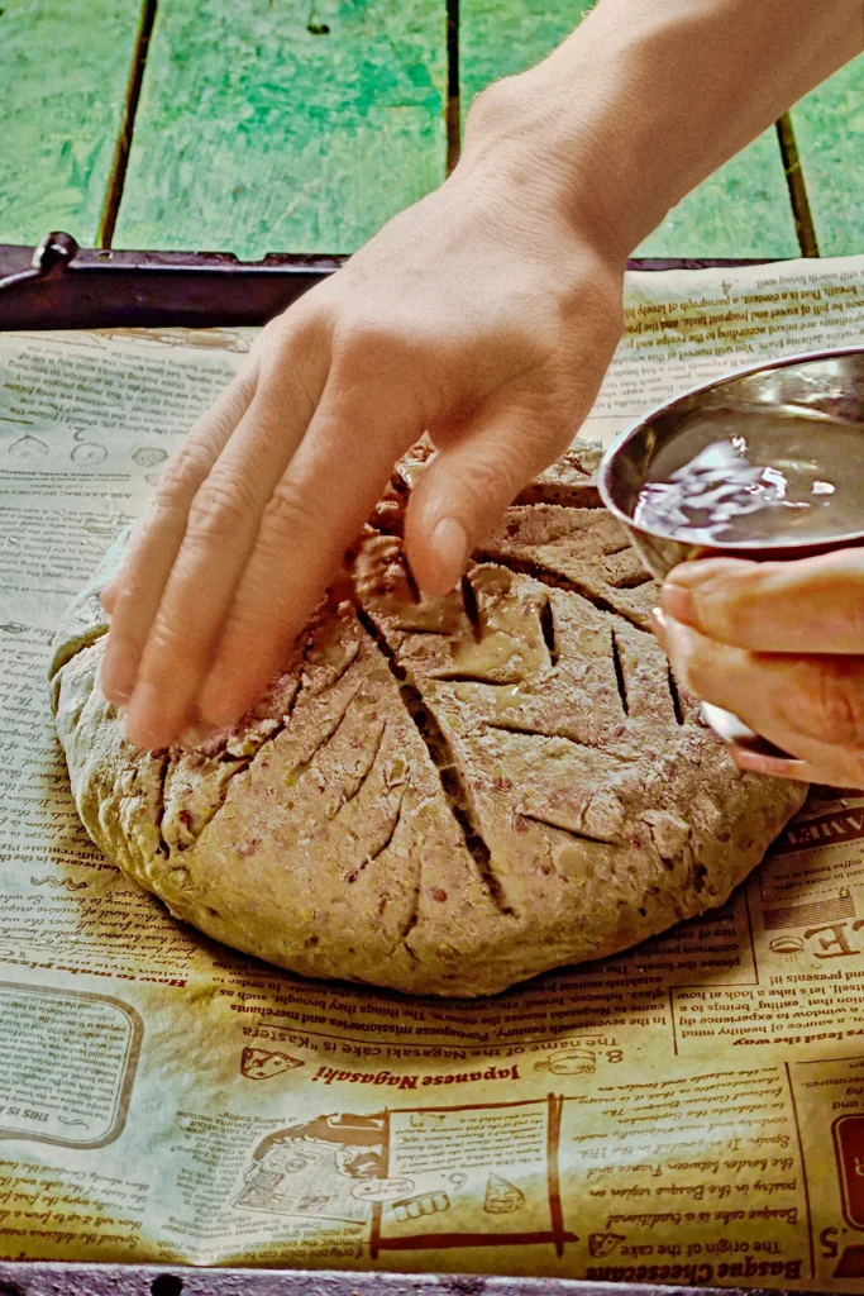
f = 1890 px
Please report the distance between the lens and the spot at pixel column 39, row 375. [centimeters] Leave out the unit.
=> 75.3
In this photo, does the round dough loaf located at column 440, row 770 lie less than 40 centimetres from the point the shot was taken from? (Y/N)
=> N.
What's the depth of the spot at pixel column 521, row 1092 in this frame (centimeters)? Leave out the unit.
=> 54.0
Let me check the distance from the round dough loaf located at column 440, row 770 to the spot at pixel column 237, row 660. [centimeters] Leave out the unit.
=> 6.8
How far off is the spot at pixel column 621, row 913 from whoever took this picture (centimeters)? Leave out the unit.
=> 55.5
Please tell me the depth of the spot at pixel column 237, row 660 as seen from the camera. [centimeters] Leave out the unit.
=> 55.4
